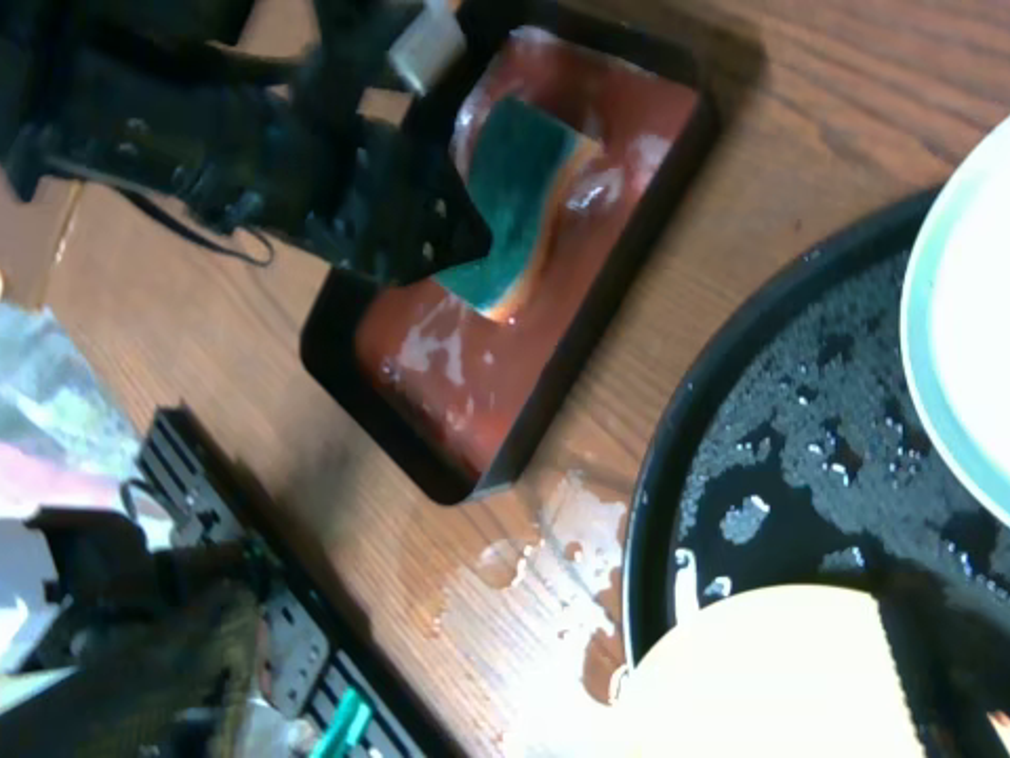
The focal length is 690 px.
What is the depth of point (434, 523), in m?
0.428
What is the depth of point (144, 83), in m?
0.227
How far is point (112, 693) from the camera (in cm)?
6.7
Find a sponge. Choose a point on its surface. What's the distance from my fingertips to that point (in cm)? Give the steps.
Where the fingertips would meet: at (550, 627), depth ≈ 9.5 cm
Sponge: at (531, 154), depth ≈ 38.4 cm
Forward = object depth - fingertip depth = 38.4 - 9.5 = 28.9 cm
Right of the fingertips ≈ -1.1 cm
Down from the fingertips ≈ -15.9 cm
Straight-line distance = √(forward² + right² + down²) = √(28.9² + (-1.1)² + (-15.9)²) = 33.0 cm
